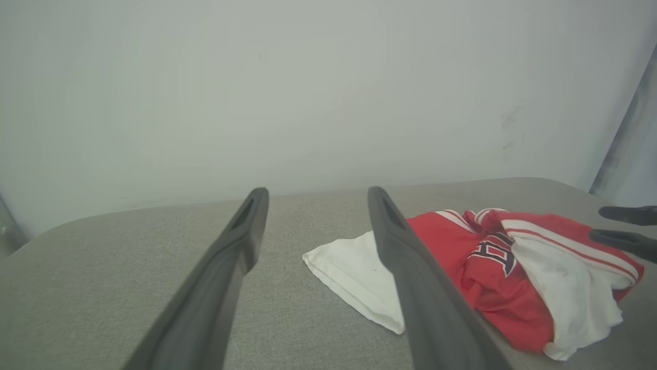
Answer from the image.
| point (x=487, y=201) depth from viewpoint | 469 mm |
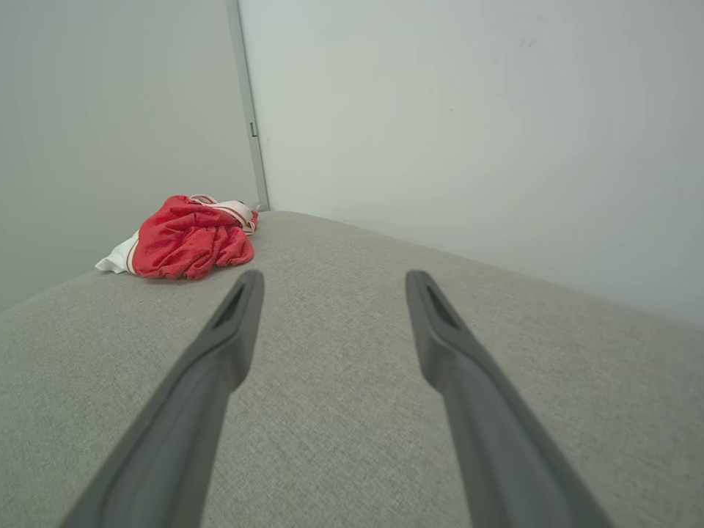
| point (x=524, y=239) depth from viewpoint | 592 mm |
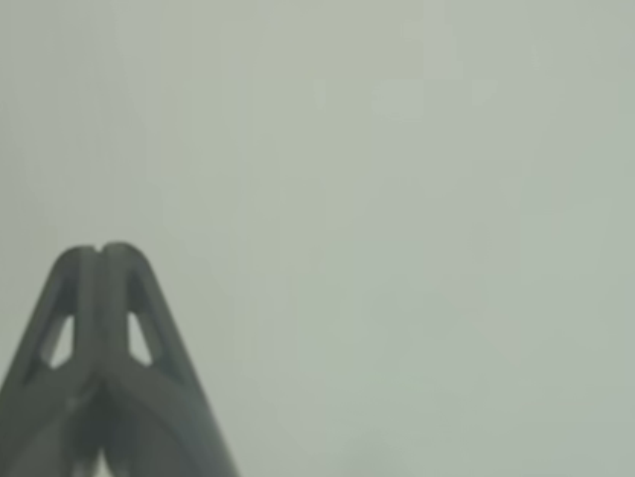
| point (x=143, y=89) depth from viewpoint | 608 mm |
